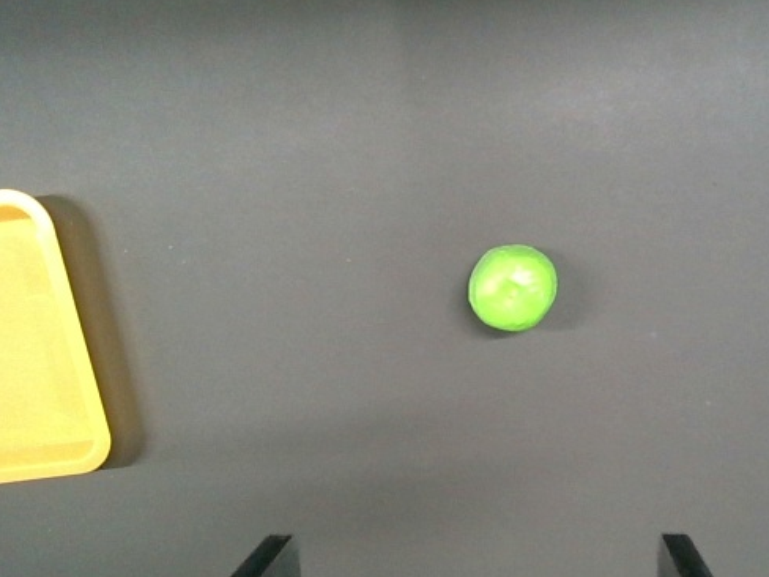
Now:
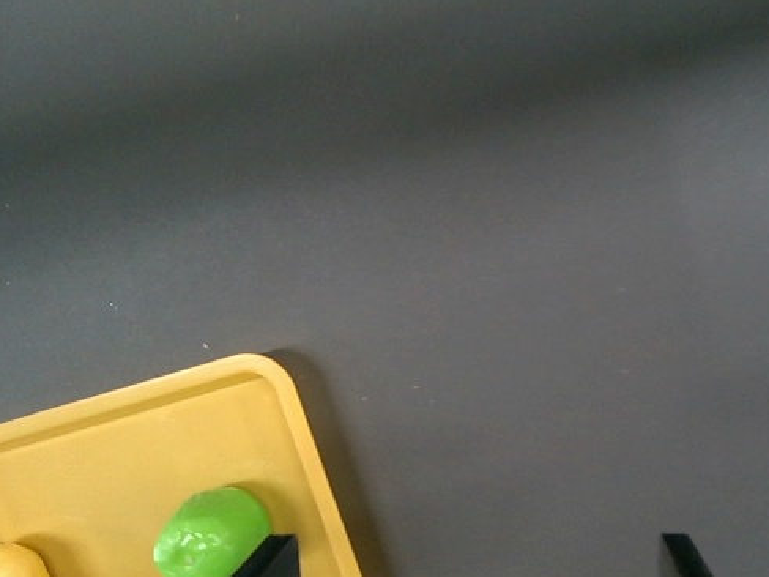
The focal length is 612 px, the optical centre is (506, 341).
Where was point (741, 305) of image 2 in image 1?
[452, 224]
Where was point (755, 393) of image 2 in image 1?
[457, 302]
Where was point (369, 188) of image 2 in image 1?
[145, 69]
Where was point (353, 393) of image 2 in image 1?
[117, 248]
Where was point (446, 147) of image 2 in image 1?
[214, 44]
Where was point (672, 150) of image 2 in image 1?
[407, 79]
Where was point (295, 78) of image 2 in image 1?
out of view
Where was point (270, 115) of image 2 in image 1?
out of view
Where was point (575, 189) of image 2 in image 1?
[322, 100]
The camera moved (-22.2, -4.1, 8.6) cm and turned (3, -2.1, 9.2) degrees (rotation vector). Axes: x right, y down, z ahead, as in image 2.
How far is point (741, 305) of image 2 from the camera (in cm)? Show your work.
Match in image 1: (452, 224)
Lens distortion: small
With the camera's turn undone = (452, 224) rotated by (-3, 2.1, -9.2) degrees = (460, 265)
Parallax in x = 460 - 741 = -281 px
Pixels from centre = 460 - 506 = -46 px
Depth = (focal length · move right - pixels from centre · move ahead) / parallax = (612 · (-22.2) - (-46) · 8.6) / (-281) = (-13586.4 - (-395.6)) / (-281) = -13190.8 / (-281) = 46.9 cm
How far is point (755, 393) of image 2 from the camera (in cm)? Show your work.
Match in image 1: (457, 302)
Lens distortion: small
With the camera's turn undone = (457, 302) rotated by (-3, 2.1, -9.2) degrees = (476, 341)
Parallax in x = 476 - 755 = -279 px
Pixels from centre = 476 - 506 = -30 px
Depth = (focal length · move right - pixels from centre · move ahead) / parallax = (612 · (-22.2) - (-30) · 8.6) / (-279) = (-13586.4 - (-258)) / (-279) = -13328.4 / (-279) = 47.8 cm
